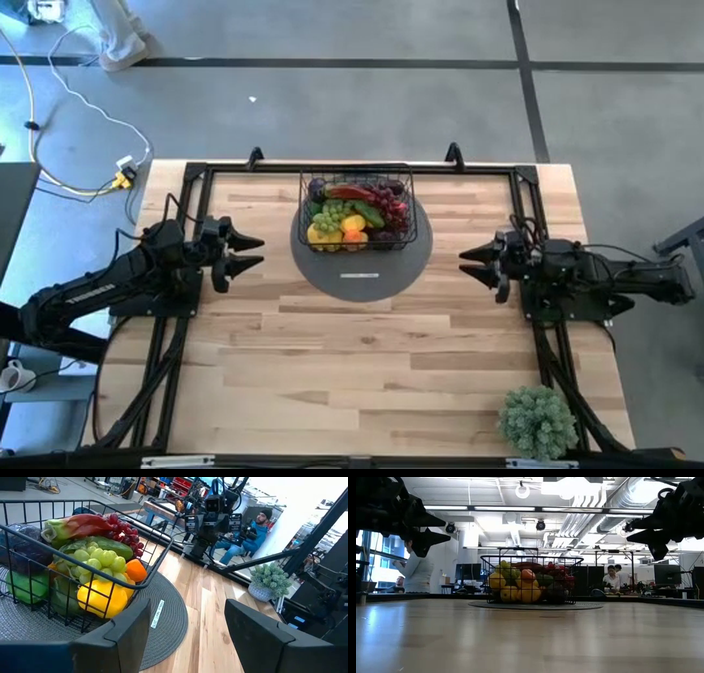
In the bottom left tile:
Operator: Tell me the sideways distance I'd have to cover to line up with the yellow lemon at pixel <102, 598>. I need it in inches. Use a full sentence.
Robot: The TCP must translate sideways to align with the yellow lemon at pixel <102, 598>, by 4.1 in left.
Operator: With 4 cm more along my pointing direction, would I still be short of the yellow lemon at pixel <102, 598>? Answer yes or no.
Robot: yes
